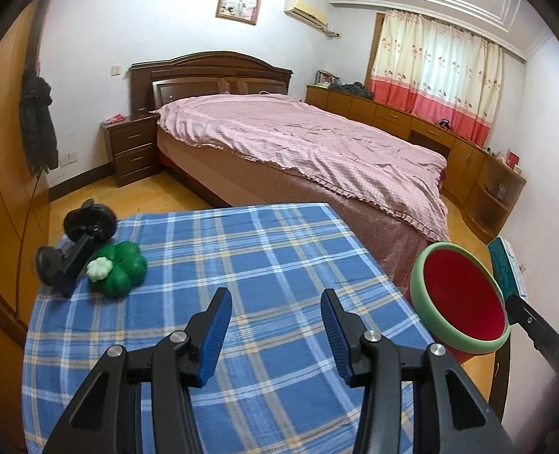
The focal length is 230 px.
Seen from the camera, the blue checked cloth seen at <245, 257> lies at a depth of 330 mm.
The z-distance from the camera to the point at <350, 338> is 76 mm.
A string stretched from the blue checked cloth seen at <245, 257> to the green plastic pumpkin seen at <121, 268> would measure 180 mm.
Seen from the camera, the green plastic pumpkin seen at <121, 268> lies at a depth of 241 mm.
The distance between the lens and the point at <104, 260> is 229 mm.
